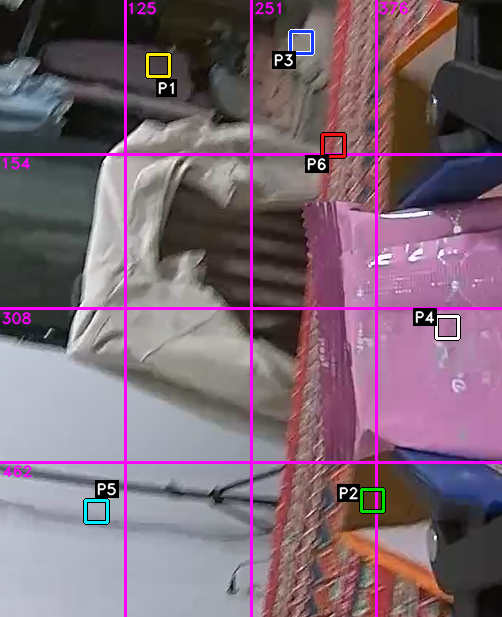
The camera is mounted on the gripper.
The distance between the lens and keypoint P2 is 0.37 m.
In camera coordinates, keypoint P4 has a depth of 0.13 m.
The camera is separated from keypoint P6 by 0.68 m.
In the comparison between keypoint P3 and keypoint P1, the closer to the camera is keypoint P3.
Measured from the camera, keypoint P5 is 1.67 m away.
